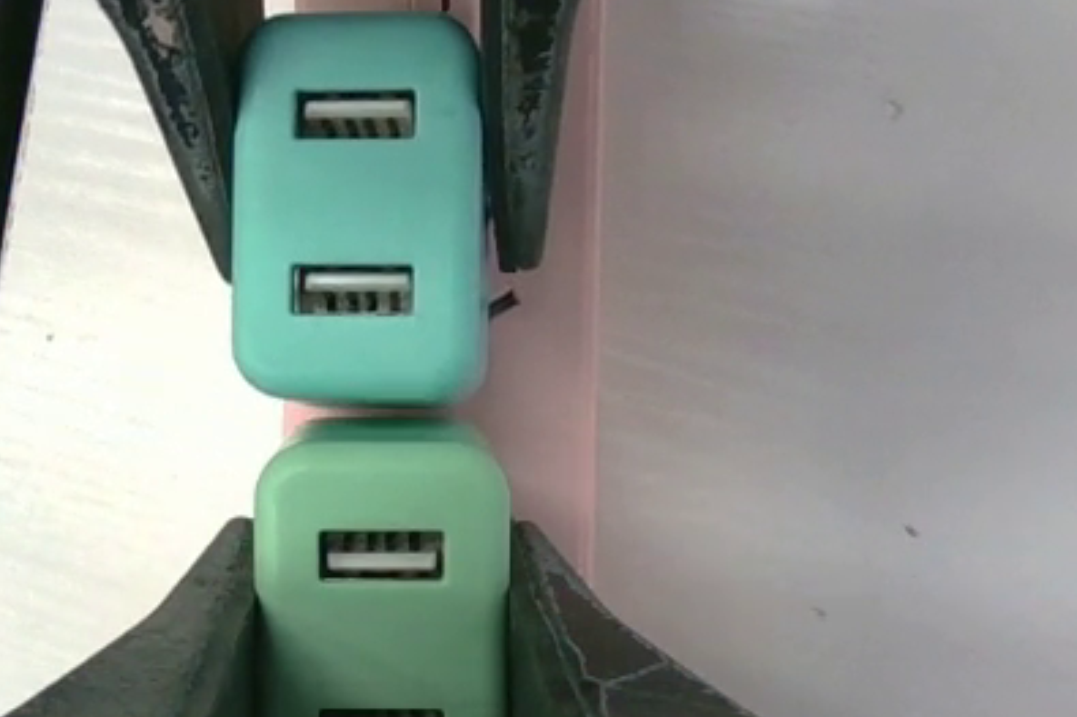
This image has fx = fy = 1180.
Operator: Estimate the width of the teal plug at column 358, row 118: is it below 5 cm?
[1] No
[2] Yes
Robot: [2] Yes
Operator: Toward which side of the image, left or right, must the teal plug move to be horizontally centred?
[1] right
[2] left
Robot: [1] right
